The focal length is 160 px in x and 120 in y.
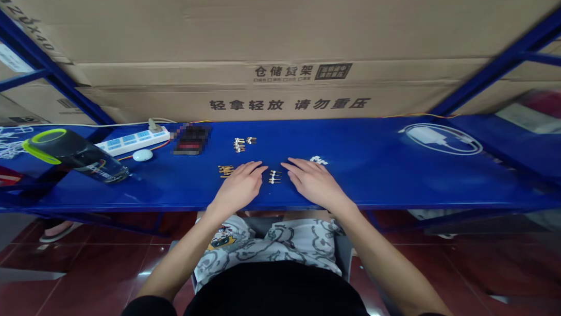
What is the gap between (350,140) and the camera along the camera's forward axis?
62.9cm

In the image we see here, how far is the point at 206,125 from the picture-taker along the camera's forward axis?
1.713ft

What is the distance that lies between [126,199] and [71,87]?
0.44 meters

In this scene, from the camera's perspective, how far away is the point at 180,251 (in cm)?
26.1

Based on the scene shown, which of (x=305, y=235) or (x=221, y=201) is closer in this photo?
(x=221, y=201)

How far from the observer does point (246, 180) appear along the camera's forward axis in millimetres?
325

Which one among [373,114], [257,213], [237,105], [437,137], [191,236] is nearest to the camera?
[191,236]

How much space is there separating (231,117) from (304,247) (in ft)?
1.89

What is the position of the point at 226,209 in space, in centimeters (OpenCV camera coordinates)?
(-10.2, 12.7, 28.9)

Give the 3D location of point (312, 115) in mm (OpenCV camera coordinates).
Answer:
(101, -193, 598)

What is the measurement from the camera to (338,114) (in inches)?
24.42

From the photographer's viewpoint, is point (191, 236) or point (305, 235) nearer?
point (191, 236)

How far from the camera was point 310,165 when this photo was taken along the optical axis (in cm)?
39.9

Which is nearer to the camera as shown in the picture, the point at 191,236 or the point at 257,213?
the point at 191,236

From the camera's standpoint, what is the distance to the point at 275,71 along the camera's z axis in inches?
16.15

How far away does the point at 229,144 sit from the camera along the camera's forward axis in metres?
0.48

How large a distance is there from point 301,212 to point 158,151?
0.53 meters

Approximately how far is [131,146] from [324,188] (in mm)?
524

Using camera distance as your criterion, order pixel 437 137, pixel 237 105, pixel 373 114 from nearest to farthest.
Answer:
pixel 237 105 → pixel 437 137 → pixel 373 114

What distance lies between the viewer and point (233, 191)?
0.31 m

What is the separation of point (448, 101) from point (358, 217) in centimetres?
61.2

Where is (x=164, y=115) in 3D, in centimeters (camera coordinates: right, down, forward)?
(-39.2, -19.4, 48.5)

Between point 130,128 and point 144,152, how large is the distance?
21.9 centimetres
